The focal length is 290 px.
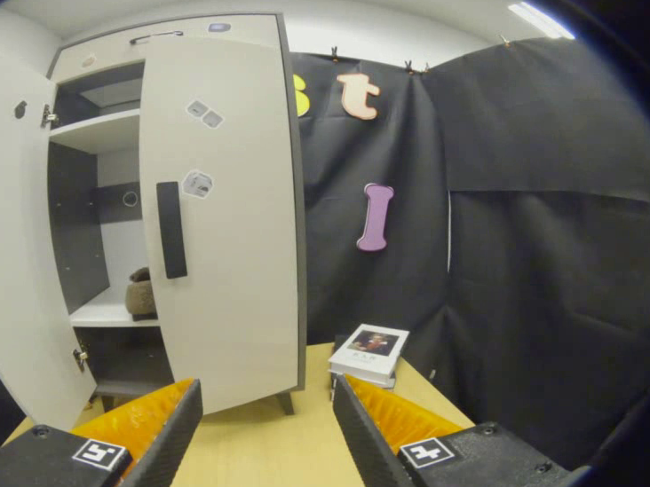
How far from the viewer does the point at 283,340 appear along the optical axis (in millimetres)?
503

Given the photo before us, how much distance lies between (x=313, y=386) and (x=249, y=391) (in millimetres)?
281

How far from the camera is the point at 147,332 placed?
2.176ft

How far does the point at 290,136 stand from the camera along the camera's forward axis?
461 mm

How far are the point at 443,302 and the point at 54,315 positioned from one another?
138.0 cm

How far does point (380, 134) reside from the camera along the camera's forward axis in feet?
3.551

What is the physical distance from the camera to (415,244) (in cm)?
114.9

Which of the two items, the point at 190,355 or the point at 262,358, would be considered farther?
the point at 262,358

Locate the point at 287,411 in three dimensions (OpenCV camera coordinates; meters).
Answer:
(-0.070, 0.456, 0.568)

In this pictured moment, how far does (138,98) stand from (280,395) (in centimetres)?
99.3

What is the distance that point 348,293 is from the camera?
111.6 cm

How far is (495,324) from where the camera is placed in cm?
95.7

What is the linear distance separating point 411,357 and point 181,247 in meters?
1.247

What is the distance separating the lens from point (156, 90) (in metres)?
0.302

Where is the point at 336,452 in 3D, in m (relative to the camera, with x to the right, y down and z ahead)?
(0.056, 0.486, 0.438)

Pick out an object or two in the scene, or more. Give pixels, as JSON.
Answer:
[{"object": "table", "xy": [260, 486]}]

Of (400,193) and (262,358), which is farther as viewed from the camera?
(400,193)

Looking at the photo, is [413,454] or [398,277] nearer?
[413,454]
